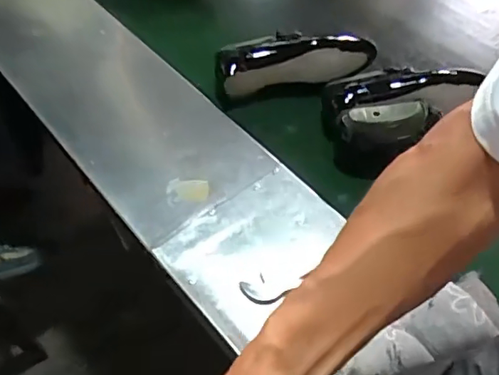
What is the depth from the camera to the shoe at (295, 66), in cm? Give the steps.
Edges: (215, 74), (375, 45)
Physical size across the view ≈ 27.0 cm
Size in the image = sqrt((375 - 215)^2 + (74 - 45)^2) = 163 px
Focal length ≈ 540 px
Distance = focal length * physical size / size in the image = 540 * 27.0 / 163 = 89.4 cm
